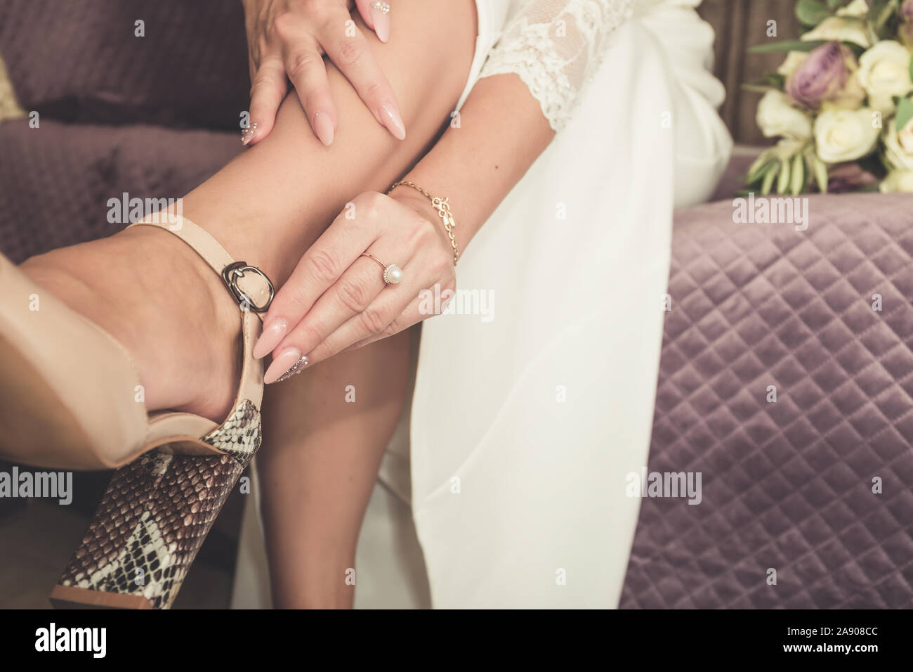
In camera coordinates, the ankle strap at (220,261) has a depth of 537mm.
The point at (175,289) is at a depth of 511mm.
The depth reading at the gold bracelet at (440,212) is 609mm.
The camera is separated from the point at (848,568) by 761mm.
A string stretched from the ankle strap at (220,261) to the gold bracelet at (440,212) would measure 158mm.
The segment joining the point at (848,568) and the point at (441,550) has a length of 358mm.
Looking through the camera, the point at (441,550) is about 767mm away.
